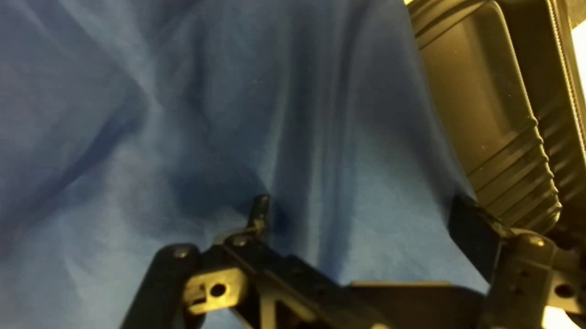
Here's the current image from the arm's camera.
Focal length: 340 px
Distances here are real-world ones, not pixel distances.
(1) How far is pixel (101, 80) away from pixel (65, 177)? Answer in a sentence.
Solution: A string stretched from pixel (101, 80) to pixel (65, 177) would measure 4.0 centimetres.
(2) How far is pixel (460, 63) from pixel (77, 306)? Answer in a sentence.
Solution: Taking depth into account, pixel (460, 63) and pixel (77, 306) are 23.8 centimetres apart.
(3) Find the depth of pixel (571, 145). Answer in a sentence.
Solution: The z-distance from the camera to pixel (571, 145) is 23.9 centimetres.
(4) Where along the depth axis is pixel (173, 108), counting from the camera? Answer in a sentence.
Solution: Pixel (173, 108) is at a depth of 13.4 centimetres.
(5) Find which of pixel (460, 63) and pixel (77, 306) lies farther from the camera. Answer in a sentence.
Solution: Checking pixel (460, 63) against pixel (77, 306), the farther from the camera turns out to be pixel (460, 63).
(6) Camera-to-pixel (369, 26) range? Answer in a sentence.
Solution: Pixel (369, 26) lies at roughly 14.1 centimetres from the camera.
(7) I want to know how far pixel (571, 145) is from pixel (173, 108). Answer in a sentence.
Solution: The estimated distance from pixel (173, 108) to pixel (571, 145) is 26.6 centimetres.
